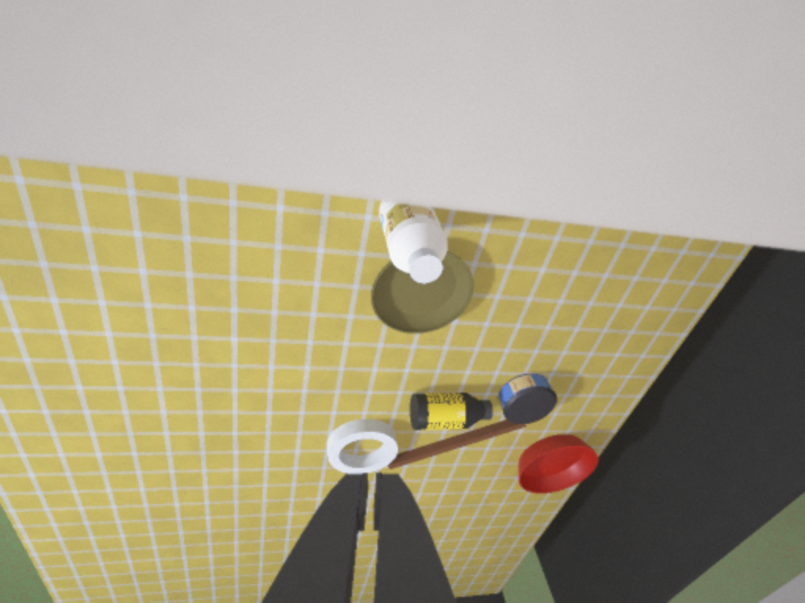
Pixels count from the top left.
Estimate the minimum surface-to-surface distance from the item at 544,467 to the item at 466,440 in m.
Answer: 0.069 m
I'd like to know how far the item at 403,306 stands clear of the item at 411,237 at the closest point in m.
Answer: 0.013 m
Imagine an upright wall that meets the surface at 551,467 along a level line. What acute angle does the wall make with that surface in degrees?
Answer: 89 deg
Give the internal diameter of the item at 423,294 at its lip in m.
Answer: 0.121 m
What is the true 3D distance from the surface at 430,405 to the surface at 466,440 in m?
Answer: 0.146 m
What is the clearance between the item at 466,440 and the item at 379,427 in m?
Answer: 0.013 m
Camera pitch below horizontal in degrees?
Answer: 51 deg
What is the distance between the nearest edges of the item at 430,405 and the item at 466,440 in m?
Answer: 0.063 m
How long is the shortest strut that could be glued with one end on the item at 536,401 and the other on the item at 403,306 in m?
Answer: 0.176 m
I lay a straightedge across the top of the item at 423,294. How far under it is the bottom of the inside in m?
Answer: 0.016 m
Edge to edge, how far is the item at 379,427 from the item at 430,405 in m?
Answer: 0.044 m
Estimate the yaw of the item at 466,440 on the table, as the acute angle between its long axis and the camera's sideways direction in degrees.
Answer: 17 deg
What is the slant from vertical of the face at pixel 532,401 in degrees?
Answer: 89 deg
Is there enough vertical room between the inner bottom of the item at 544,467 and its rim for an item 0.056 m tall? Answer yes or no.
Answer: no
